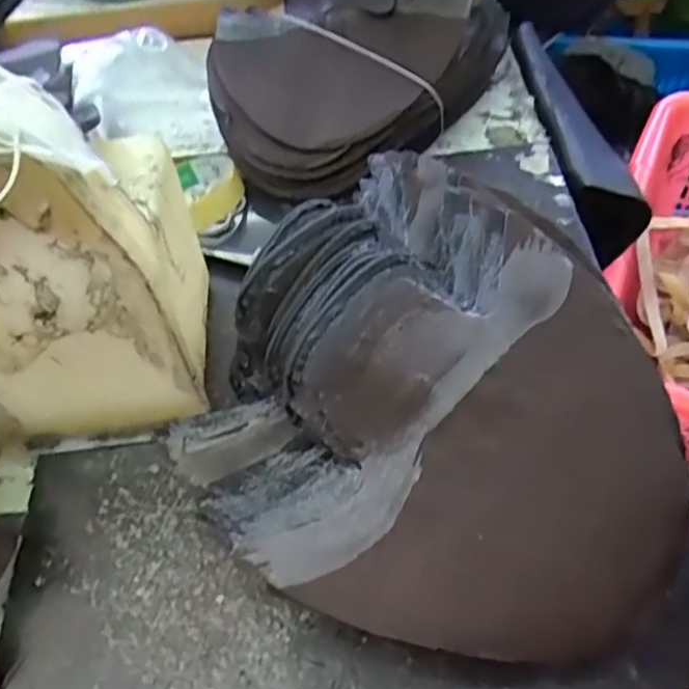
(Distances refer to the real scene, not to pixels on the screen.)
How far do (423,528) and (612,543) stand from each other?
0.078 meters

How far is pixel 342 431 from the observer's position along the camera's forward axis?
289mm

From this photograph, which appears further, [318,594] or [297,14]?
[297,14]

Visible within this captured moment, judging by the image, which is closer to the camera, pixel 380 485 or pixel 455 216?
pixel 380 485

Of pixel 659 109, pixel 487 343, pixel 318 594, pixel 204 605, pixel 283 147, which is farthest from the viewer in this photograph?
pixel 659 109

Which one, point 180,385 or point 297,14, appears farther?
point 297,14

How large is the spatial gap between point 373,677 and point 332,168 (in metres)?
0.313

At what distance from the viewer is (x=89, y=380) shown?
36.1cm

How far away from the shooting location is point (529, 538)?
11.36 inches

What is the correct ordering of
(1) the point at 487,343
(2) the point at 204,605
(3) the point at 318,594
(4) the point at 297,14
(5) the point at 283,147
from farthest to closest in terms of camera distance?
(4) the point at 297,14, (5) the point at 283,147, (2) the point at 204,605, (1) the point at 487,343, (3) the point at 318,594

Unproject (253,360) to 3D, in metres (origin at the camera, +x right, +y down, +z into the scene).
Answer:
(-0.042, 0.007, 0.320)

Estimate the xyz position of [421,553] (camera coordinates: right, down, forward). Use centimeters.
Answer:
(3.1, 8.3, 28.0)

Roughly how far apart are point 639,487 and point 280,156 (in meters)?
0.314

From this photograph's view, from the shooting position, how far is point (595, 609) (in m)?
0.279

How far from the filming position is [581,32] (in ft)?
3.502

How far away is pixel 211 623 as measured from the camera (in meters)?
0.336

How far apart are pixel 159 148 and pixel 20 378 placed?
0.140 metres

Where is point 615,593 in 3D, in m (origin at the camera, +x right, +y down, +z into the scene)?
(0.107, 0.098, 0.281)

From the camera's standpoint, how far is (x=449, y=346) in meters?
0.304

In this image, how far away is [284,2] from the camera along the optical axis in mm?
544

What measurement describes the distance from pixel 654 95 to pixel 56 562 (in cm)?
114.3

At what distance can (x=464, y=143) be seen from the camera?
1.768ft

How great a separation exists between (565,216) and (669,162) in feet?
1.302
